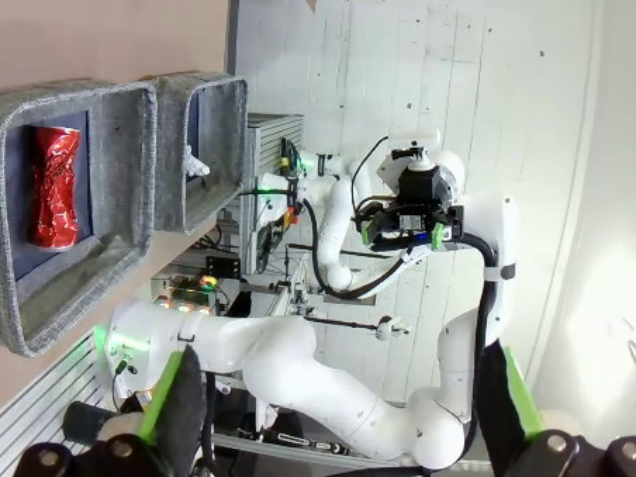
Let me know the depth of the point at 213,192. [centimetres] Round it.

That's 94cm.

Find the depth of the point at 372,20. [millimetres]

The depth is 3277mm.

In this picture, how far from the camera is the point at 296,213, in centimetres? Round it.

Roughly 242cm from the viewpoint.

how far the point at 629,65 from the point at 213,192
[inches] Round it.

Around 104in, point to point.

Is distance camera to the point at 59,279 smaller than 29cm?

nope

